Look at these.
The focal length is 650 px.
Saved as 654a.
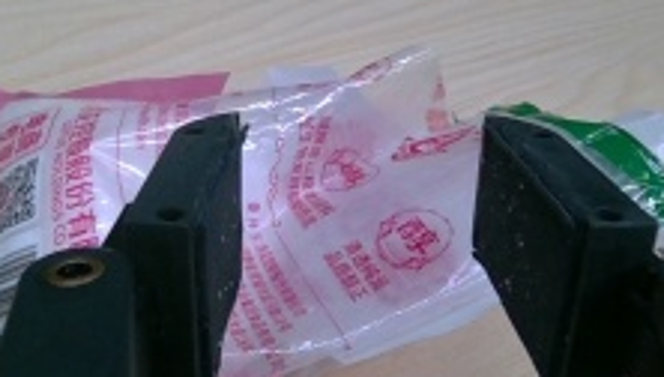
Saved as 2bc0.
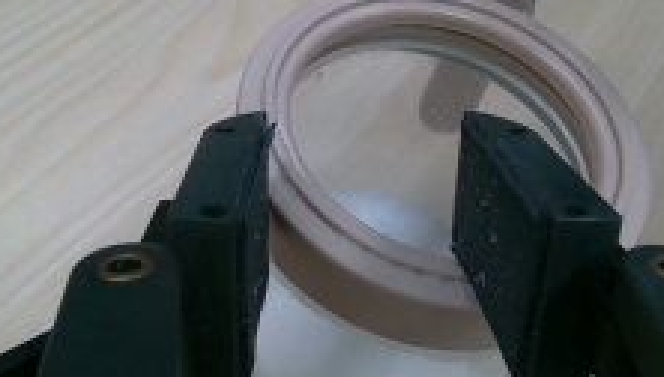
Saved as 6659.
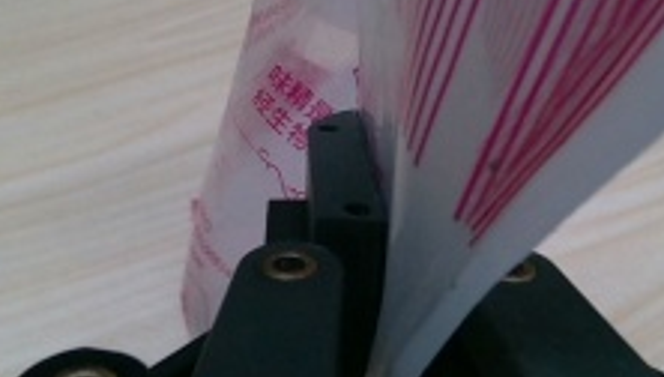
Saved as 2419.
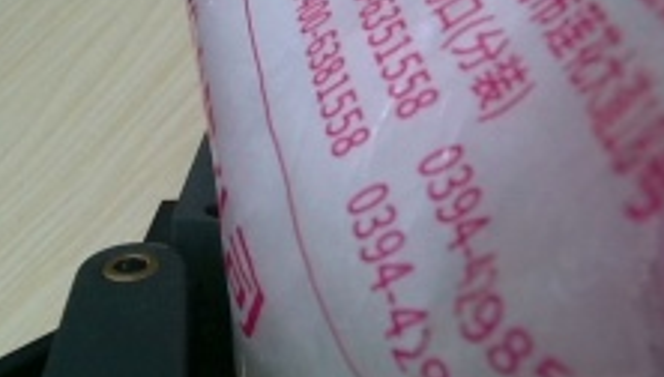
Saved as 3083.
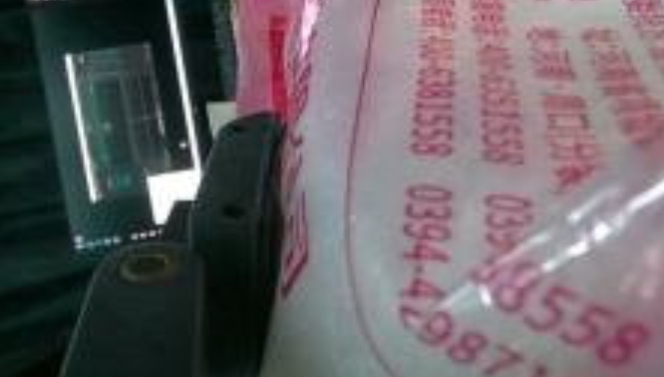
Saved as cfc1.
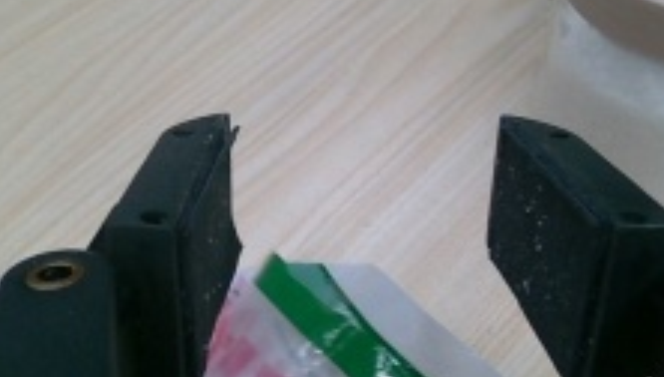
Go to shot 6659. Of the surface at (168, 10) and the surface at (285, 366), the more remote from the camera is the surface at (168, 10).
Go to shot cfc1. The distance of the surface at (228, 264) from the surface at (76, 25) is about 10.6 inches.
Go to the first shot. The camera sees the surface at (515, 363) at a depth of 8.9 inches.
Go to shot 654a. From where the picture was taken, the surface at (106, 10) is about 11.8 inches away.
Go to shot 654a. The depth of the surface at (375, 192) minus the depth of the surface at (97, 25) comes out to -4.0 inches.
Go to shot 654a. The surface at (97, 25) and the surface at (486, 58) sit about 7.8 inches from each other.
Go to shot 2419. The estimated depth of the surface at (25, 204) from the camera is 9.7 inches.
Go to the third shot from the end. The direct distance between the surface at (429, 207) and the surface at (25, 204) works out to 8.7 inches.
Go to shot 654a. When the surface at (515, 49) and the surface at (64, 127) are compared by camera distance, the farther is the surface at (515, 49).
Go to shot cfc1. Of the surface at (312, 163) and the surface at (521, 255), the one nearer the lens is the surface at (521, 255).
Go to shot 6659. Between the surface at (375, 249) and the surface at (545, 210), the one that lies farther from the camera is the surface at (375, 249).
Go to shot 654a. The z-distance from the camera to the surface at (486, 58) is 13.7 inches.
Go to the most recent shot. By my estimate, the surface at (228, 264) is 4.0 inches from the camera.
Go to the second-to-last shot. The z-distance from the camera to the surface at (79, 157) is 85.7 inches.
